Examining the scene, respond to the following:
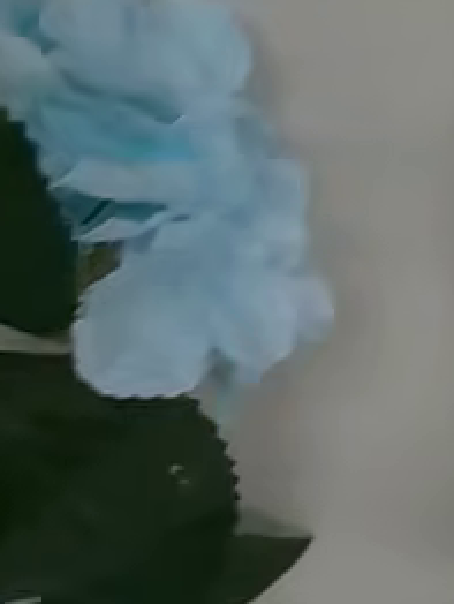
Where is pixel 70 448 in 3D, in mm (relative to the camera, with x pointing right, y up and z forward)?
(-41, -38, 243)

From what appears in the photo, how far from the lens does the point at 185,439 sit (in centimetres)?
25.1

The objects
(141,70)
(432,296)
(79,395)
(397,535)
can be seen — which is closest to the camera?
(141,70)

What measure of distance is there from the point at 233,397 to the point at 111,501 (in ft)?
0.18

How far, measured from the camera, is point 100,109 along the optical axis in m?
0.19

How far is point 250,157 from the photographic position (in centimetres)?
23.4

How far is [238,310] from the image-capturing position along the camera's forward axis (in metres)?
0.23

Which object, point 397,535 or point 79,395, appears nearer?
point 79,395

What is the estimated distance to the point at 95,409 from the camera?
240 mm

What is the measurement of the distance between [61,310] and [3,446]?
58mm

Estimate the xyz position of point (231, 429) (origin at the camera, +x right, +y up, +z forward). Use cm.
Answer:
(0.1, -4.0, 29.6)

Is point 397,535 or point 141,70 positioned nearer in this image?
point 141,70

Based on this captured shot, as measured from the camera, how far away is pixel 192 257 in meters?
0.21

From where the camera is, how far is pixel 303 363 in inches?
11.22

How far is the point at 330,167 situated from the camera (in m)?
0.26

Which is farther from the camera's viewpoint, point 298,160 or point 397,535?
point 397,535

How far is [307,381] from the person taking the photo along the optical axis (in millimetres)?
288

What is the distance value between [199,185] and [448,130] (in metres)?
0.09

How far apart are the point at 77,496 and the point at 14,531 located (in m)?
0.02

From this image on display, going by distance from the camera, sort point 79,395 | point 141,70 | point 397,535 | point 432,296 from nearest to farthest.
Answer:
point 141,70 < point 79,395 < point 432,296 < point 397,535

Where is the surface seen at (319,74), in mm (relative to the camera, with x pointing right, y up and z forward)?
(26, 63, 247)

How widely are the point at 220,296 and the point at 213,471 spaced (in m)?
0.06

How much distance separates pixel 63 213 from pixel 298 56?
0.10 m
